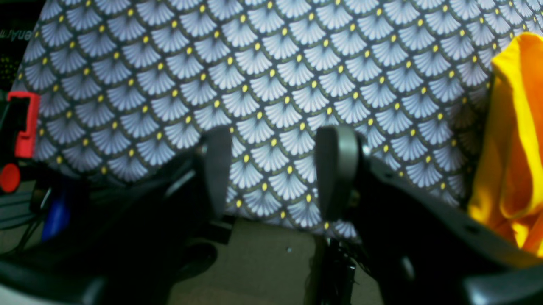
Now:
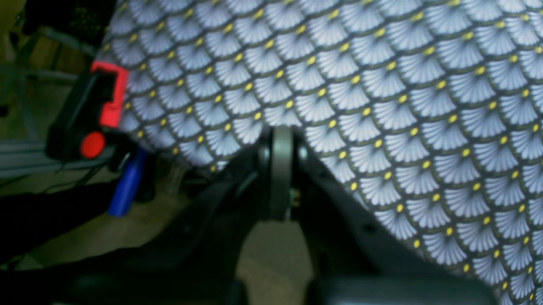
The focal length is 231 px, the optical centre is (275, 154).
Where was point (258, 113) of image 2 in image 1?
[188, 117]
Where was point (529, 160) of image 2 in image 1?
[417, 118]
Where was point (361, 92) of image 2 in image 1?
[278, 83]
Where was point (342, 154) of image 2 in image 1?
[273, 142]
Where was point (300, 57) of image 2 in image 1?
[218, 60]
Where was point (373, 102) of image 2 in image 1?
[290, 91]
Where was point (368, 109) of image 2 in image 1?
[288, 97]
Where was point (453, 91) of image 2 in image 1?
[350, 73]
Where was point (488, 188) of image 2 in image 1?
[394, 146]
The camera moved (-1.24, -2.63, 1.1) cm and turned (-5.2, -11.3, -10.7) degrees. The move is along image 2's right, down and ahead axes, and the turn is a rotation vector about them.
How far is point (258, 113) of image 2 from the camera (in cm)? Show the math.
Match in image 1: (188, 117)
Lens distortion: small
Without the rotation = (188, 117) rotated by (5.2, 11.3, 10.7) degrees = (245, 87)
Parallax in y = 87 − 113 = -26 px
Pixels from centre = 87 − 154 = -67 px
Depth = (focal length × move down − pixels from centre × move ahead) / parallax = (231 × (-2.63) − (-67) × 1.1) / (-26) = (-607.53 − (-73.7)) / (-26) = -533.83 / (-26) = 20.5 cm
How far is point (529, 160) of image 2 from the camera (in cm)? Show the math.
Match in image 1: (417, 118)
Lens distortion: small
Without the rotation = (417, 118) rotated by (5.2, 11.3, 10.7) degrees = (500, 125)
Parallax in y = 125 − 160 = -35 px
Pixels from centre = 125 − 154 = -29 px
Depth = (focal length × move down − pixels from centre × move ahead) / parallax = (231 × (-2.63) − (-29) × 1.1) / (-35) = (-607.53 − (-31.9)) / (-35) = -575.63 / (-35) = 16.4 cm
